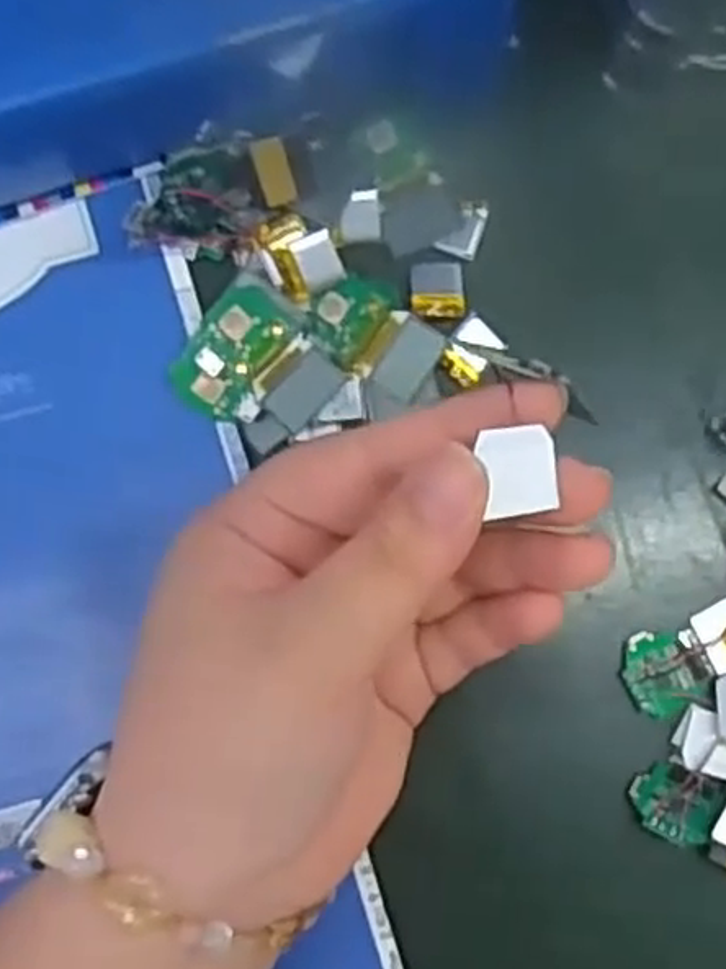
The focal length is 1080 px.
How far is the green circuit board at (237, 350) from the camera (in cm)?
29.2
